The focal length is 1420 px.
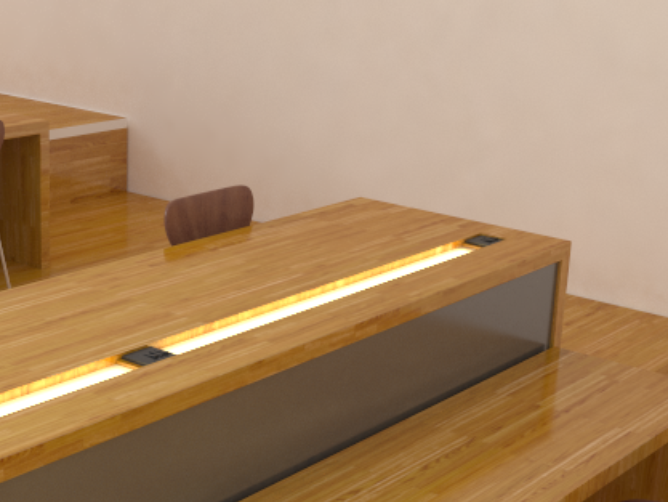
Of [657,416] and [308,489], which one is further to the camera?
[657,416]

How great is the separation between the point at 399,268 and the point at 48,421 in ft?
4.77

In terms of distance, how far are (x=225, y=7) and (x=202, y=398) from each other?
399cm

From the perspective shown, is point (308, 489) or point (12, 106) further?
point (12, 106)

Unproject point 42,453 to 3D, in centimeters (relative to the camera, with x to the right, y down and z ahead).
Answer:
(-53, 37, 255)

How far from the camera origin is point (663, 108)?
545 cm

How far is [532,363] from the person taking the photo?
4.07m

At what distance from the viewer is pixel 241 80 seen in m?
6.65

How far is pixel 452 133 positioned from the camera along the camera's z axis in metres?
6.02

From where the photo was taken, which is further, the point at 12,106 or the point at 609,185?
the point at 12,106

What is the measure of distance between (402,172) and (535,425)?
2729 millimetres

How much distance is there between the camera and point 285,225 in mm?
4192

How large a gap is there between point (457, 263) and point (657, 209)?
190cm

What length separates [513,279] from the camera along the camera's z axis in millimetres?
3960

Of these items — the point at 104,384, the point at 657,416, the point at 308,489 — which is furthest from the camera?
the point at 657,416

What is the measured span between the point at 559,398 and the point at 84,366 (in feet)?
4.66

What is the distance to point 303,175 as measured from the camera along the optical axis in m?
6.53

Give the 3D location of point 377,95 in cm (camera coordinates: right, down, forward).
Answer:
(19, -67, 621)

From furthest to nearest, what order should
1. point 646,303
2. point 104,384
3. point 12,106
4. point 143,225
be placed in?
point 12,106, point 143,225, point 646,303, point 104,384

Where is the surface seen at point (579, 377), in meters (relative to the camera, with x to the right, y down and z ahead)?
(0.68, 0.35, 3.97)

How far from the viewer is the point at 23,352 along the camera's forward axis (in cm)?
300

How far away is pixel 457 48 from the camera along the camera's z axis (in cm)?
594

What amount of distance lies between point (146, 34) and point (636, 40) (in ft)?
8.37
